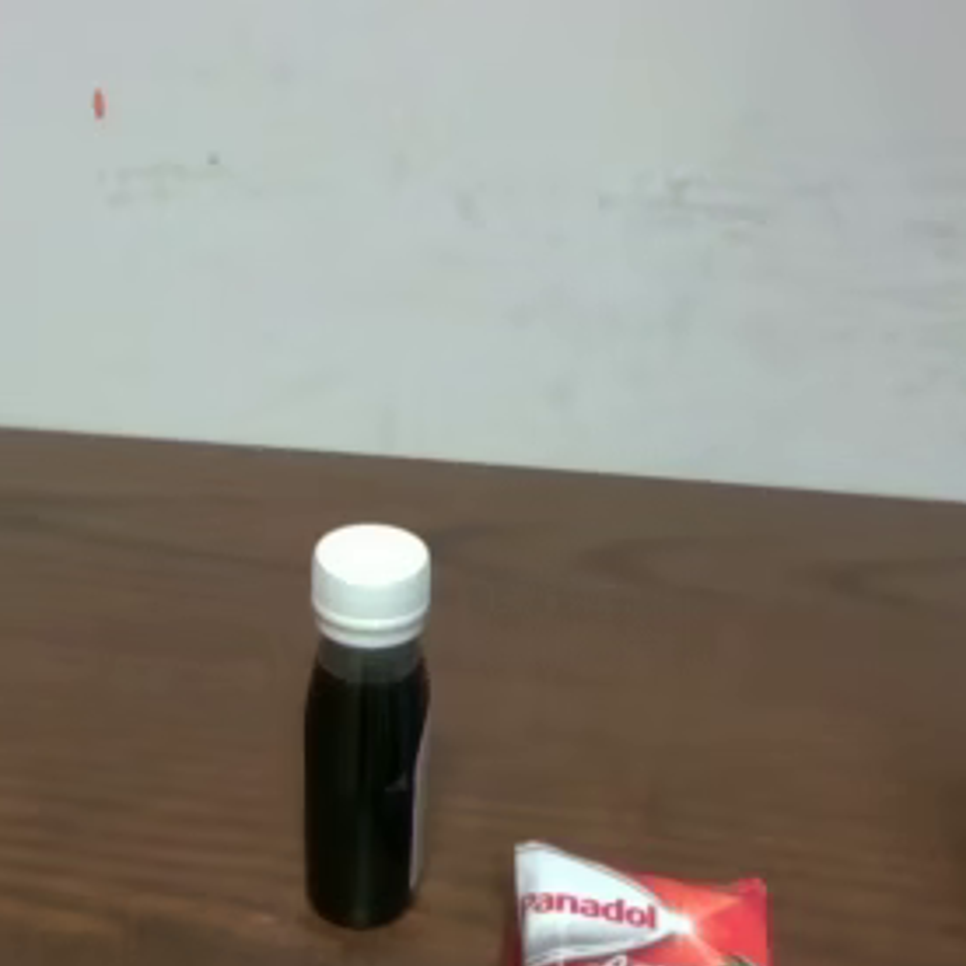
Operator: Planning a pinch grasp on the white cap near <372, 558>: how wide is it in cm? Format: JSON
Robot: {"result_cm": 2.8}
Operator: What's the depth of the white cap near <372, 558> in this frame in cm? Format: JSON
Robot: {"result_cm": 28.1}
